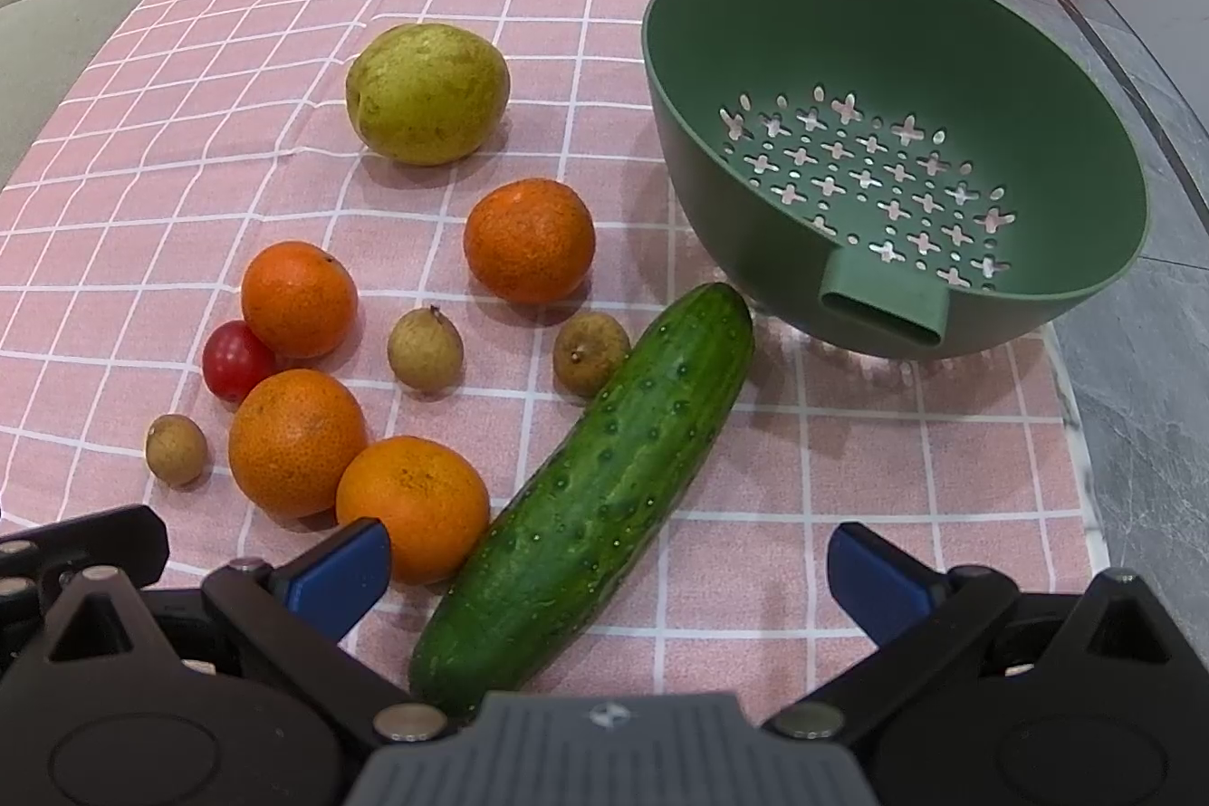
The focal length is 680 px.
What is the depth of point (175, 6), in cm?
37.8
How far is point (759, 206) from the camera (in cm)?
17.0
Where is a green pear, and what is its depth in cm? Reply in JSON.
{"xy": [427, 93], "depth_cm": 23.8}
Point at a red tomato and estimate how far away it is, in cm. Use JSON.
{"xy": [235, 360], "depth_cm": 21.0}
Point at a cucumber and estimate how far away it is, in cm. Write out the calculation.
Position in the image: (595, 490)
Endpoints: (541, 466), (646, 548)
Size in pixels = sqrt((646 - 541)**2 + (548 - 466)**2) = 133 px
Physical size ~ 3.7 cm
Distance = focal length * physical size / size in pixels = 680 * 3.7 / 133 = 18.9 cm
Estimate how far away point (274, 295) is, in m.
0.20
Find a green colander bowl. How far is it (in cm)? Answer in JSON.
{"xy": [894, 155], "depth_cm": 28.9}
